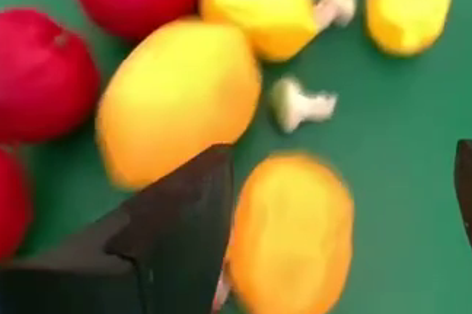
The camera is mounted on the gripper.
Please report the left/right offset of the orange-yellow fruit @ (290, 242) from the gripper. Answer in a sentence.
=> The arm's lateral step to align the jaws with the orange-yellow fruit @ (290, 242) is 1.1 cm to the left.
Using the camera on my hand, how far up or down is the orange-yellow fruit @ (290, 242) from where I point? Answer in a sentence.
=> In the eye-in-hand camera, the up/down gap between the gripper's aim and the orange-yellow fruit @ (290, 242) is 7.5 cm down.
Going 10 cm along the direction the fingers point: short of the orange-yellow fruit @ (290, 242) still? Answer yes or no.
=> no
